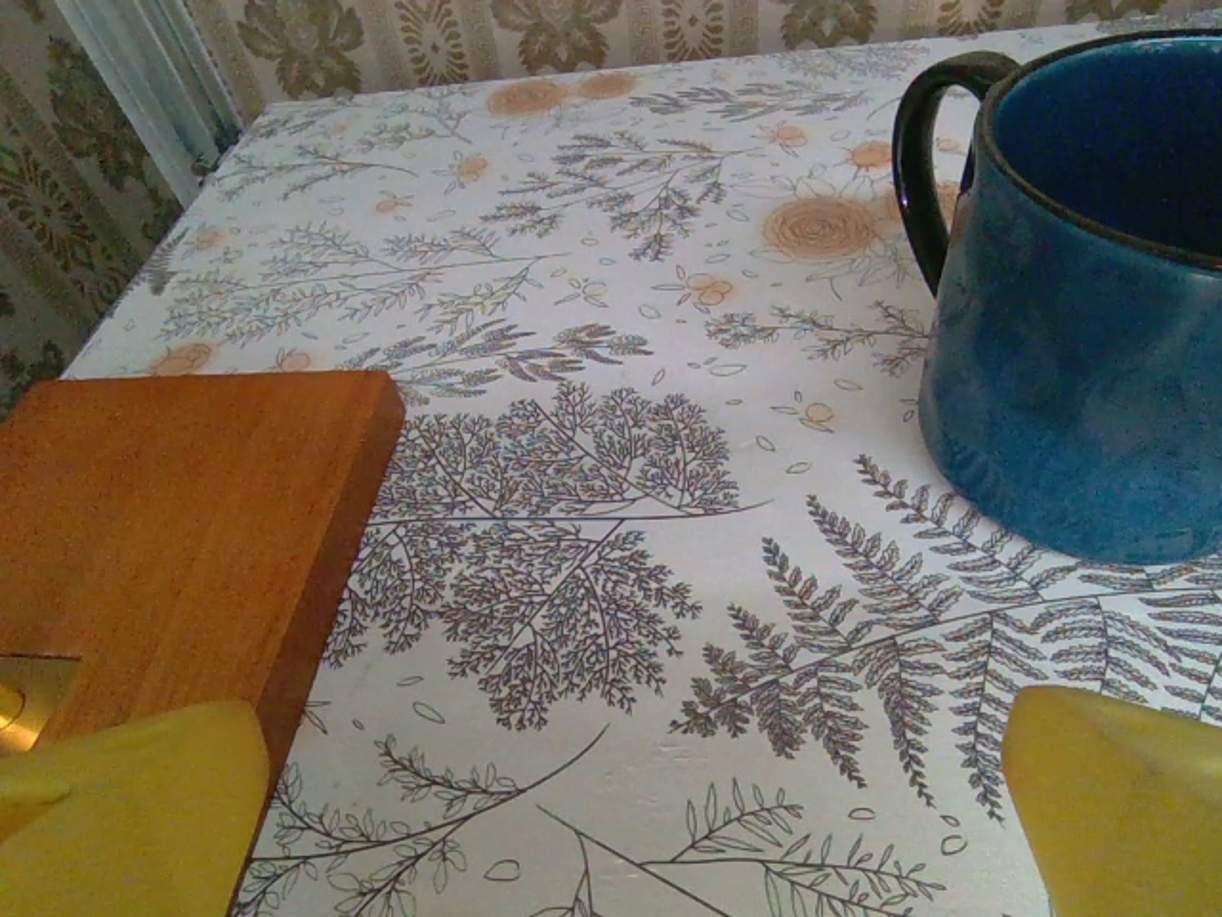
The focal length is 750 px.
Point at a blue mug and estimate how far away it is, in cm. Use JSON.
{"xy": [1089, 306], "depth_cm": 12.7}
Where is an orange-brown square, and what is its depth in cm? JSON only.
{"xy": [174, 528], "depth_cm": 19.3}
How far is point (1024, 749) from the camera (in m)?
0.09
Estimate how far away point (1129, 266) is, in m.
0.12
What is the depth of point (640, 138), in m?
0.33
